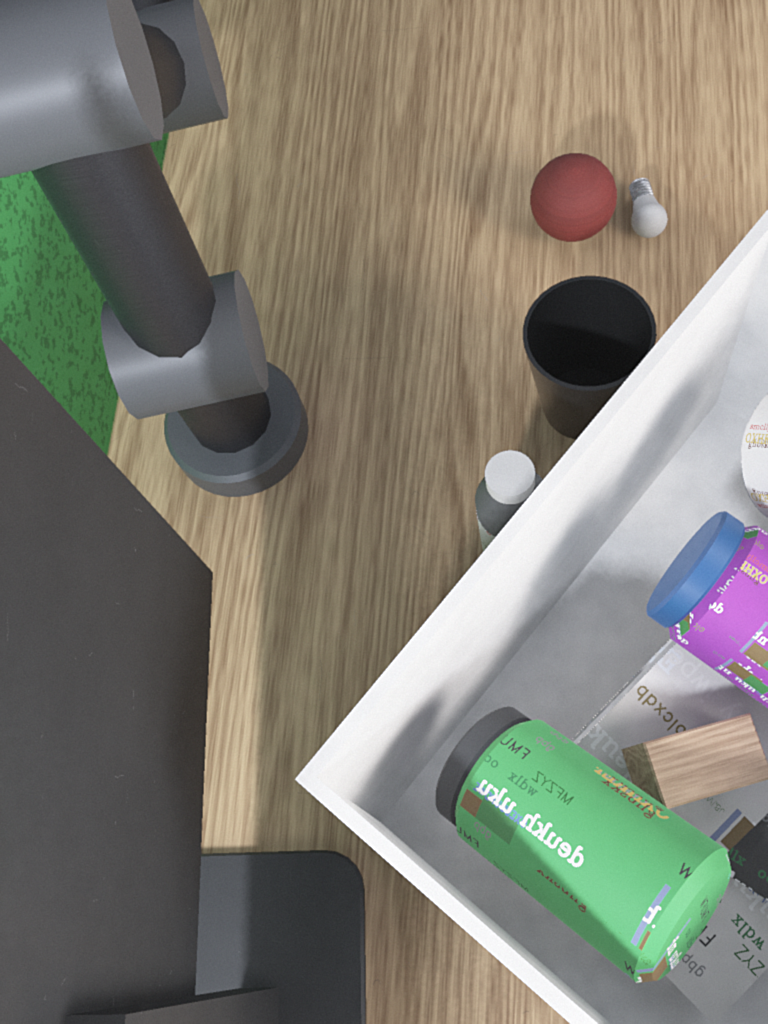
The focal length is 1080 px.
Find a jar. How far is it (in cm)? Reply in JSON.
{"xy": [720, 601], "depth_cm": 56.5}
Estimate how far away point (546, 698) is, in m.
0.733
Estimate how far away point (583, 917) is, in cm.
52.1
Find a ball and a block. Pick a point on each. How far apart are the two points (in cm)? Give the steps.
Ball: at (573, 197), depth ~ 81.0 cm
Block: at (698, 762), depth ~ 58.3 cm
Difference across the image ~ 37.1 cm
Depth difference = 81.0 - 58.3 = 22.7 cm
Straight-line distance = sqrt(difference across the image**2 + depth difference**2) = sqrt(37.1**2 + 22.7**2) = 43.5 cm
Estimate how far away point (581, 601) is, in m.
0.754
